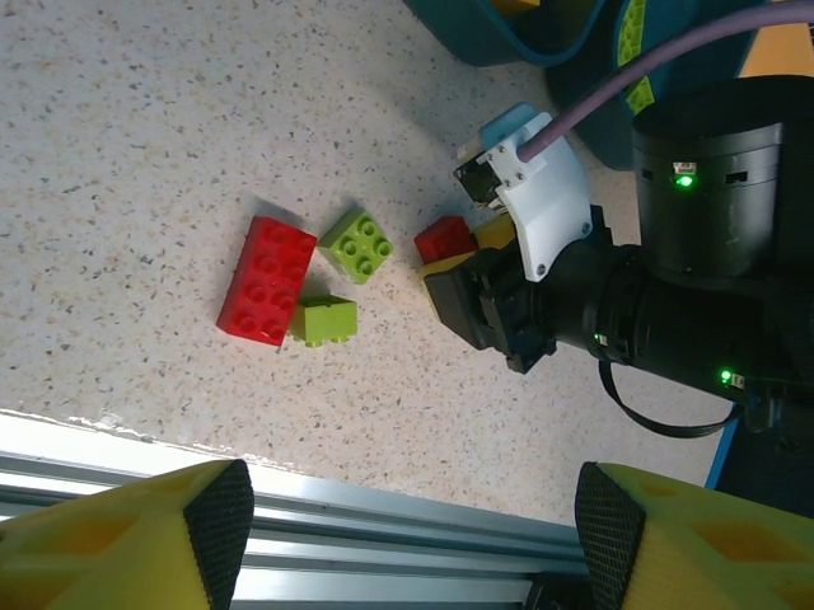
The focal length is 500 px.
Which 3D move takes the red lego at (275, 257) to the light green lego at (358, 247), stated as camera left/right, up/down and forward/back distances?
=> right by 1.6 inches; up by 0.3 inches; forward by 1.0 inches
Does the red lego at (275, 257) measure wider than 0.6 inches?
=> yes
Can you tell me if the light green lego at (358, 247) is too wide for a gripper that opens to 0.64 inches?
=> yes
